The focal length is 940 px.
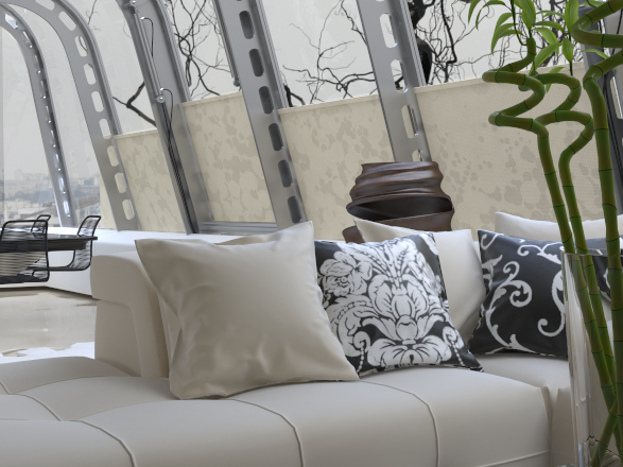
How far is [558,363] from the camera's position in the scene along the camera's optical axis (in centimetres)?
318

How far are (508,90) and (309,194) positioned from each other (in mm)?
2259

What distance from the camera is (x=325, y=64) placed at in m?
6.73

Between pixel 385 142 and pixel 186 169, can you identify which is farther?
pixel 186 169

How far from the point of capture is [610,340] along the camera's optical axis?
1572mm

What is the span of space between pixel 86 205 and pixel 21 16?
2335mm

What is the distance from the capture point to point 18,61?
10.8 meters

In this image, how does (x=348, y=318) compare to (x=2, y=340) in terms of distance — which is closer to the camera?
(x=348, y=318)

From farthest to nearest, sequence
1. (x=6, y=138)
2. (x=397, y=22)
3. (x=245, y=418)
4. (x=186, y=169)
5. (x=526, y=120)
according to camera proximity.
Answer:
(x=6, y=138)
(x=186, y=169)
(x=397, y=22)
(x=245, y=418)
(x=526, y=120)

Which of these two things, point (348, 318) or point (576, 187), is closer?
point (348, 318)

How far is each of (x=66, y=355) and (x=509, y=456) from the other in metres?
4.08

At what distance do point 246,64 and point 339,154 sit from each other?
3.40 feet

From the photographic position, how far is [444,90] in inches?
229

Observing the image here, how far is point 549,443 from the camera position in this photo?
295 centimetres

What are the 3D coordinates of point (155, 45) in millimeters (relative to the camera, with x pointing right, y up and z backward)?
(-1391, 1682, -8264)

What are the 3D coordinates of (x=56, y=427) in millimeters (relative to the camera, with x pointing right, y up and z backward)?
(-627, -477, -2299)

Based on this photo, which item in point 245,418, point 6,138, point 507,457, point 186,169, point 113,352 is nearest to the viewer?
point 245,418

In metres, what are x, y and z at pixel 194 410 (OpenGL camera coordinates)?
(-0.31, -0.46, -2.48)

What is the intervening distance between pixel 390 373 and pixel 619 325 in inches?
58.8

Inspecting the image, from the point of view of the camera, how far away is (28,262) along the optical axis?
7.59 m

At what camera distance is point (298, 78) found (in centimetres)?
703

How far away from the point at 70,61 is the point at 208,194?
2.28m

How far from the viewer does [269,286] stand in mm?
2850
